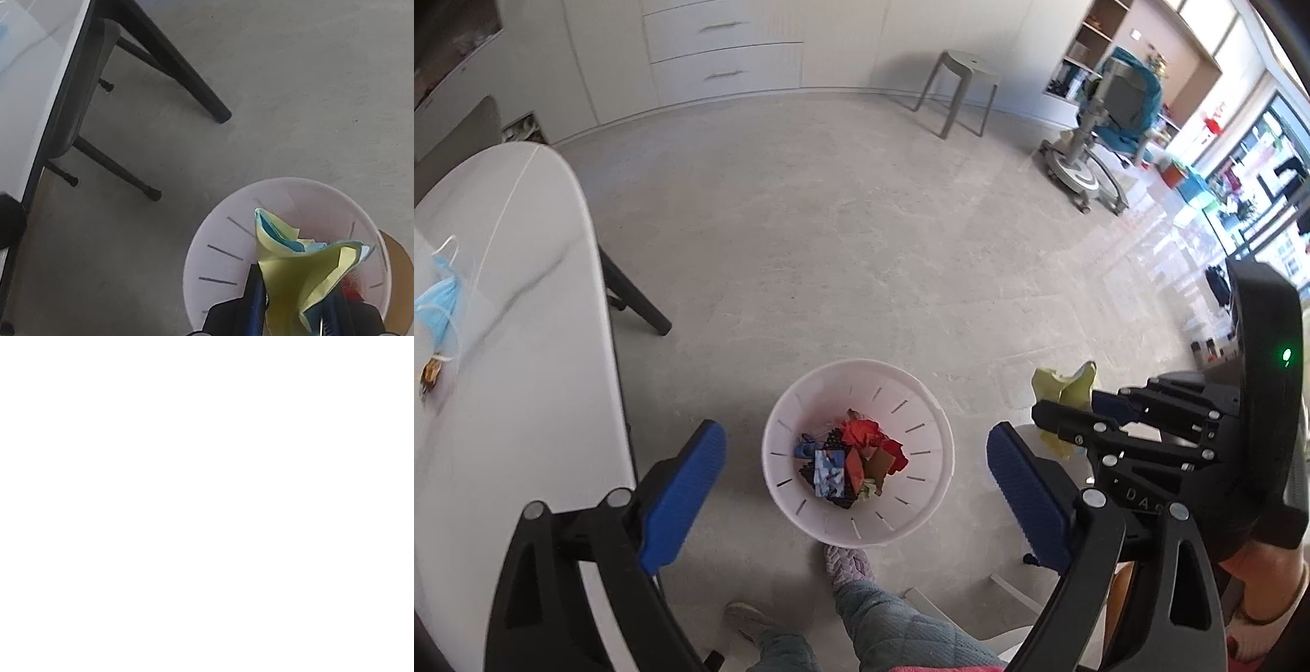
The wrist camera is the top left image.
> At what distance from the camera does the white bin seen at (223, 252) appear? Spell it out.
forty-nine centimetres
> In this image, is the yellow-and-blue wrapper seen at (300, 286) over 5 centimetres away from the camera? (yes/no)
yes
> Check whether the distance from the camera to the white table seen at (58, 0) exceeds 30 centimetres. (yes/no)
yes
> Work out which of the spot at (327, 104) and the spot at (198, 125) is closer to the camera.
the spot at (327, 104)
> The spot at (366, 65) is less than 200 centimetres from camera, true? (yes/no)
yes
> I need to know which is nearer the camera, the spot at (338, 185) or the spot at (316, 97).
the spot at (338, 185)
